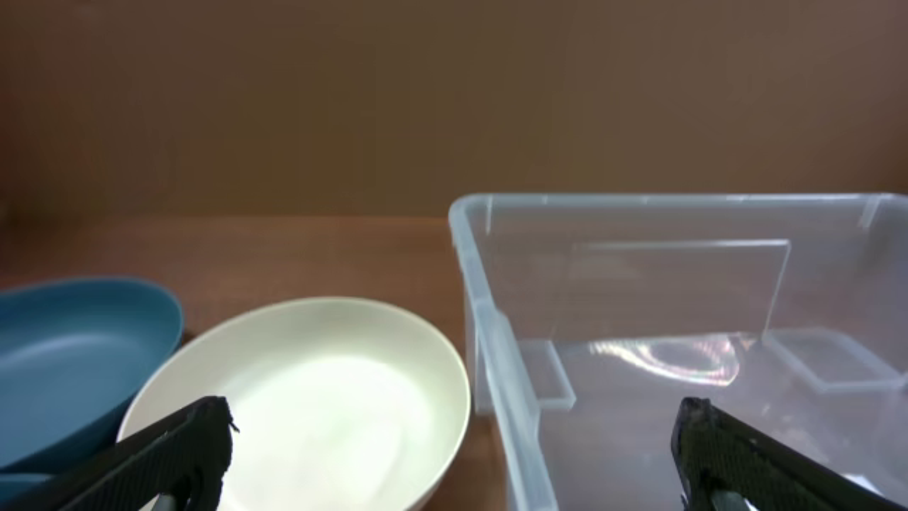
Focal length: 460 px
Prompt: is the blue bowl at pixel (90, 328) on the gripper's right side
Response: no

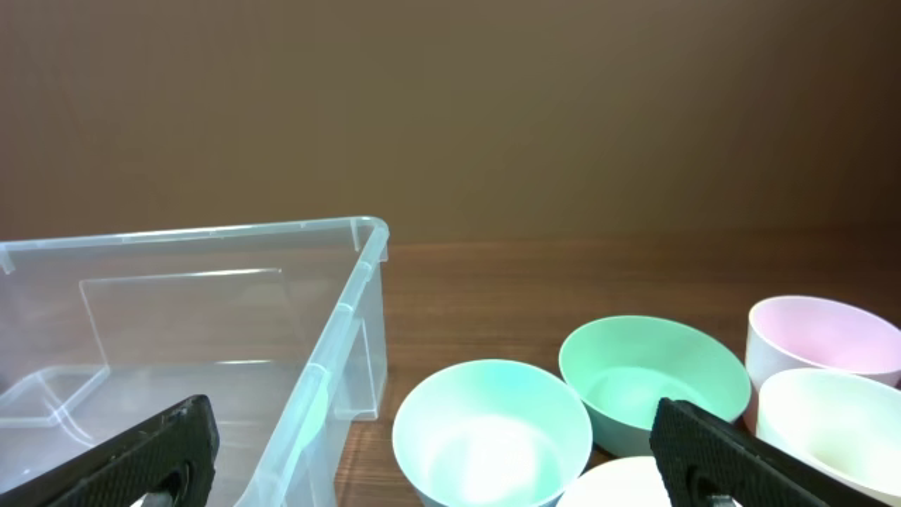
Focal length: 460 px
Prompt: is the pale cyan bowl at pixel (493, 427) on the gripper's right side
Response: yes

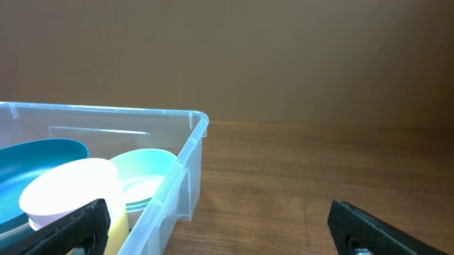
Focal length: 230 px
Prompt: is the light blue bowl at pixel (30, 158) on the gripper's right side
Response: no

